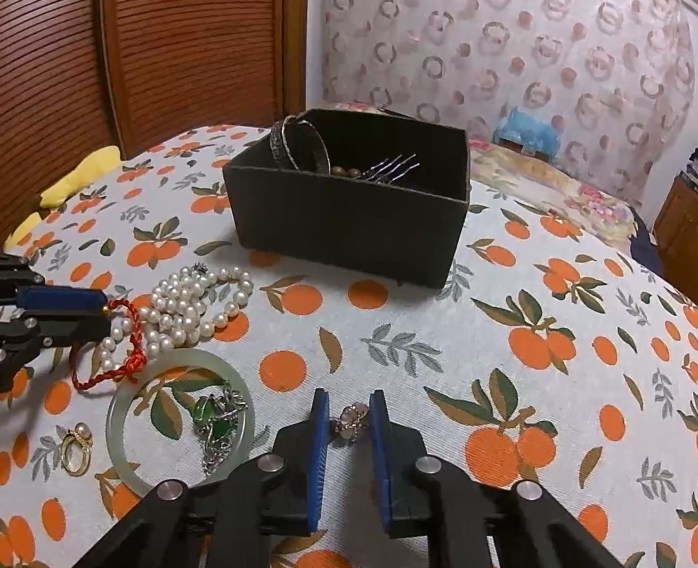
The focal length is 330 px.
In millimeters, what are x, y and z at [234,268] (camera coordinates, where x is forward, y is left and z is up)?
(176, 64, 10)

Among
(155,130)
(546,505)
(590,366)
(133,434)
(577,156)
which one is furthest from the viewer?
(577,156)

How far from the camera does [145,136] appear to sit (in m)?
0.753

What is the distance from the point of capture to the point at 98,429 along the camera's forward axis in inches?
4.30

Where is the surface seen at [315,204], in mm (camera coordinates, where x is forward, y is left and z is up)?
(161, 17, 40)

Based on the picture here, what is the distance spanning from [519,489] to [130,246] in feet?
0.858

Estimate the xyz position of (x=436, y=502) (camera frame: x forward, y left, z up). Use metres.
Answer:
(0.061, -0.020, -0.050)

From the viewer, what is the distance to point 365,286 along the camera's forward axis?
0.178m

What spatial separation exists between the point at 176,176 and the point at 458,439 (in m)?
0.324

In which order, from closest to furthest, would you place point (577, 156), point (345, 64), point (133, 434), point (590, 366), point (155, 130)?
point (133, 434), point (590, 366), point (155, 130), point (577, 156), point (345, 64)

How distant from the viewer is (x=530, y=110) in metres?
1.511

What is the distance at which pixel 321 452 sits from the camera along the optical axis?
88mm

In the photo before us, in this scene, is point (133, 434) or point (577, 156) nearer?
point (133, 434)

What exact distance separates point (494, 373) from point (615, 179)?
2.060 meters

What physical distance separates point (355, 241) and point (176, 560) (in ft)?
0.508

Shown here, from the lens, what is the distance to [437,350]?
0.149 metres

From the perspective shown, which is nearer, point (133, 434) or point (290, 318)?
point (133, 434)

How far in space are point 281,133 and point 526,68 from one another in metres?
1.951

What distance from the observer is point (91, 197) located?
274mm

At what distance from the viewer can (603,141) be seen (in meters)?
1.330

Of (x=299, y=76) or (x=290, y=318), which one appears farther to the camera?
(x=299, y=76)

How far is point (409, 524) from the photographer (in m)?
0.059

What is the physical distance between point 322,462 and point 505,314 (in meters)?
0.129
